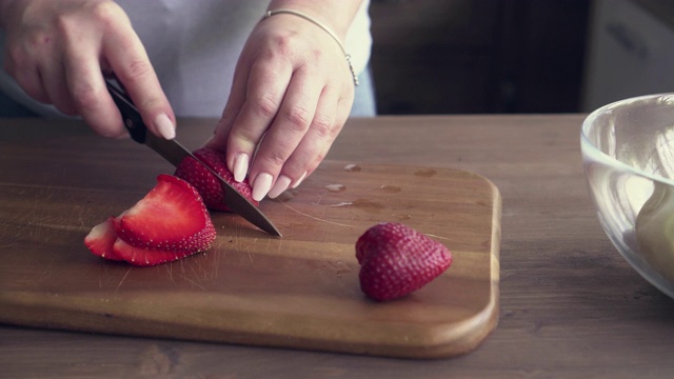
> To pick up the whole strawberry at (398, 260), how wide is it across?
Around 4.3 centimeters.
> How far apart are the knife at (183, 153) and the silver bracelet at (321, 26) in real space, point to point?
Around 11.3 centimeters.
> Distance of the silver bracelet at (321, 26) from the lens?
Around 71.2 centimeters.
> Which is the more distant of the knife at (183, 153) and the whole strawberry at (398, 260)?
The knife.
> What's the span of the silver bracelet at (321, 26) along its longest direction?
Around 6.4 centimeters.
